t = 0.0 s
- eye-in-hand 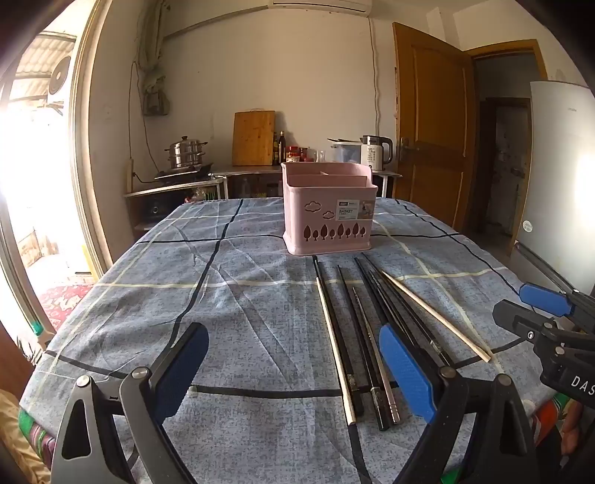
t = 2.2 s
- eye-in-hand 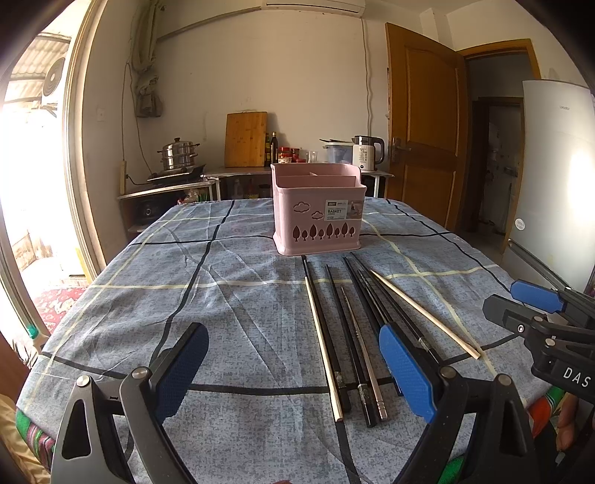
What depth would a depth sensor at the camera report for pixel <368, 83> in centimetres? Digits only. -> 138.0
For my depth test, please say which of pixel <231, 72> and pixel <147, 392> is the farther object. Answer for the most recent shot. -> pixel <231, 72>
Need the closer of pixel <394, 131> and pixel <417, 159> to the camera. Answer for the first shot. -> pixel <417, 159>
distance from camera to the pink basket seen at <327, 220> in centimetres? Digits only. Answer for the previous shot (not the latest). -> 35.1
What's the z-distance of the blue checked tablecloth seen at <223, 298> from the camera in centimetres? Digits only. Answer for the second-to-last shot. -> 26.5
